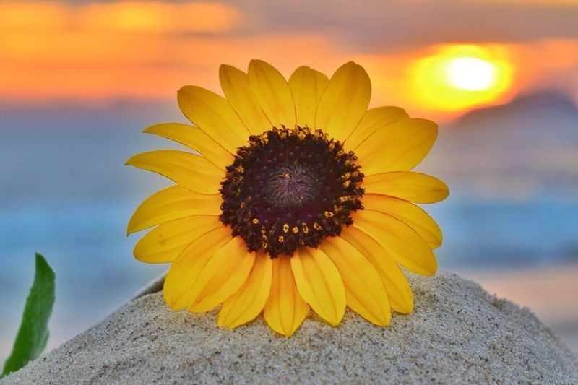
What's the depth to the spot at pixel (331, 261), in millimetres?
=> 257
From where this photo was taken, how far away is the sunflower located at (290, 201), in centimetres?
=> 25.8
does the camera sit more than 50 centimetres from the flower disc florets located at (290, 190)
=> no
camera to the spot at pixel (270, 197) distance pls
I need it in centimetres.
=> 25.9
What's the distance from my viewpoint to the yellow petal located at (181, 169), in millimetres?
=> 267
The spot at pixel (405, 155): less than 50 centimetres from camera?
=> yes
